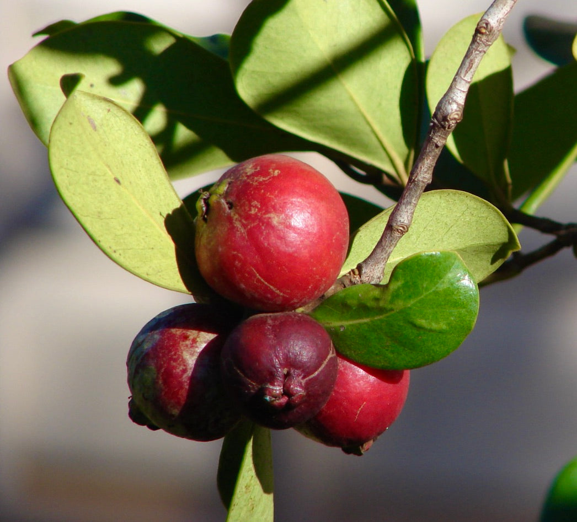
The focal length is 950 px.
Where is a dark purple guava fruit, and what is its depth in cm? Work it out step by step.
Position in the image: (182, 372)
Opposite edges: (182, 436), (183, 305)
Size in the image = √((183 - 182)² + (436 - 305)²) = 131 px
Physical size ≈ 2.5 cm
Distance = focal length × physical size / size in the image = 950 × 2.5 / 131 = 18.1 cm
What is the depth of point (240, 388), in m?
0.172
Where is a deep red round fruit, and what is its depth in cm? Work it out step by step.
Position in the image: (271, 233)
Opposite edges: (227, 298), (316, 170)
Size in the image = √((316 - 227)² + (298 - 170)²) = 156 px
Physical size ≈ 2.9 cm
Distance = focal length × physical size / size in the image = 950 × 2.9 / 156 = 17.7 cm
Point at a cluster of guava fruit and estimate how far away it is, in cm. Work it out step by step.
Position in the image: (261, 320)
Opposite edges: (256, 421), (274, 154)
Size in the image = √((274 - 256)² + (421 - 154)²) = 268 px
Physical size ≈ 5.0 cm
Distance = focal length × physical size / size in the image = 950 × 5.0 / 268 = 17.7 cm
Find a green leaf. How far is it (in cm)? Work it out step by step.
Position in the image: (151, 89)
Opposite edges: (32, 49), (313, 146)
Size in the image = √((313 - 32)² + (146 - 49)²) = 297 px
Physical size ≈ 6.8 cm
Distance = focal length × physical size / size in the image = 950 × 6.8 / 297 = 21.8 cm
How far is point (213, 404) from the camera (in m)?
0.182
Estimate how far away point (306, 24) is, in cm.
20.3
